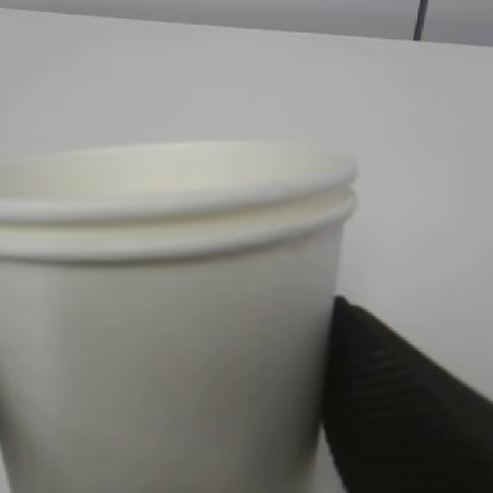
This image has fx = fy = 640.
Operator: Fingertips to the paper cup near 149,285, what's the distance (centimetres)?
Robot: The gap is 4.1 centimetres.
